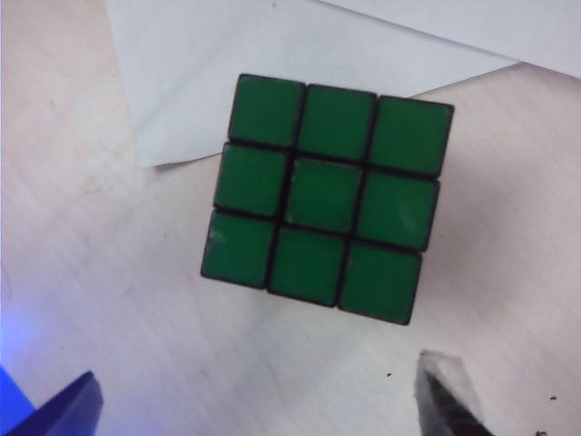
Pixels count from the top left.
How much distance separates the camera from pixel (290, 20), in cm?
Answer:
18.1 centimetres
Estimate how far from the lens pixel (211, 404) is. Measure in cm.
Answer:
18.4 centimetres
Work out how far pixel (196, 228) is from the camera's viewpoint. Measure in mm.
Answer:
186 millimetres
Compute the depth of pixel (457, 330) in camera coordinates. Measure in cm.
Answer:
17.0 centimetres
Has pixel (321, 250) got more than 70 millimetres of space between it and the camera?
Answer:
yes
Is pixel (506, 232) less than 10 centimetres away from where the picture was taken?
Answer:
no
